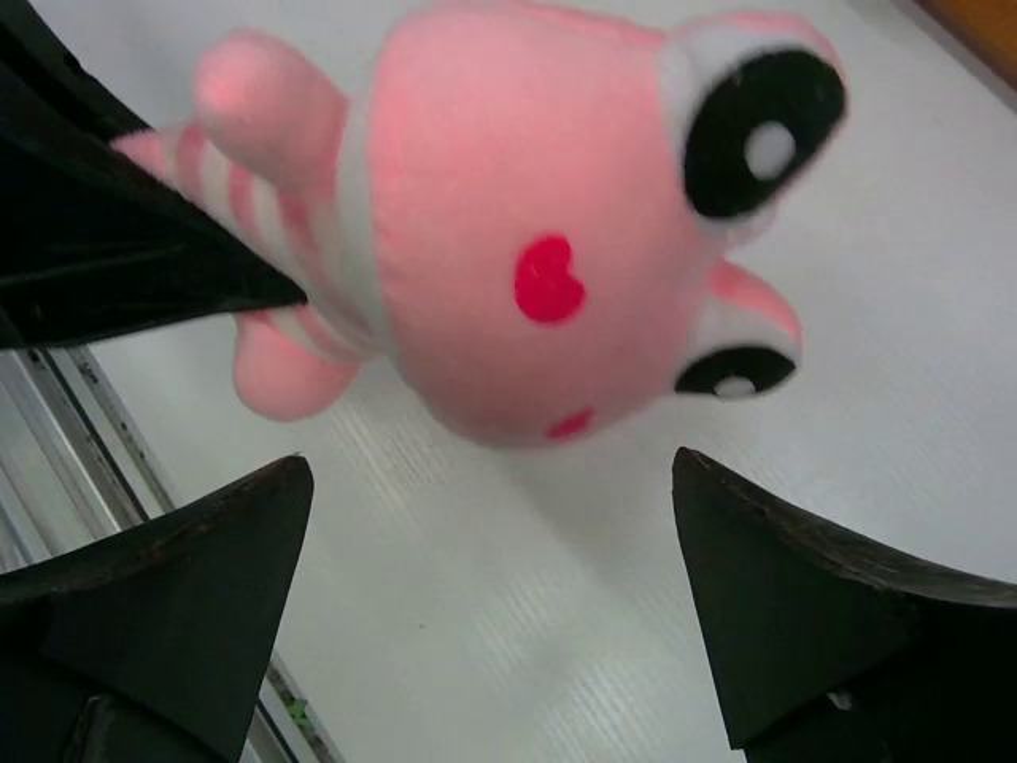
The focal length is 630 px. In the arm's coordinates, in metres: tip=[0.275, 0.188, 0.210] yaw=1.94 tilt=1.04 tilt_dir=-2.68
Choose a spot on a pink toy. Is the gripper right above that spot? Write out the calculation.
Pink toy: pixel (514, 221)
Where the gripper would land: (562, 478)
Error right in the picture ≈ 0.013 m (as if seen from straight overhead; perspective puts the point's pixel left of the landing spot)
Error up in the picture ≈ 0.042 m
Picture right, in the arm's axes = (cos(yaw), sin(yaw)) = (cos(1.94), sin(1.94)) = (-0.361, 0.933)
Picture up, in the arm's axes = (-sin(yaw), cos(yaw)) = (-0.933, -0.361)
Move = error right × picture right + error up × picture up = 0.013 × (-0.361, 0.933) + 0.042 × (-0.933, -0.361) = (-0.044, -0.003) m
Target = tip + move = (0.275, 0.188) + (-0.044, -0.003) = (0.231, 0.185) m
Distance to move = √((-0.044)² + (-0.003)²) = 0.044 m
Lined up (within 0.02 m)? 0.044 ≥ 0.02, so no
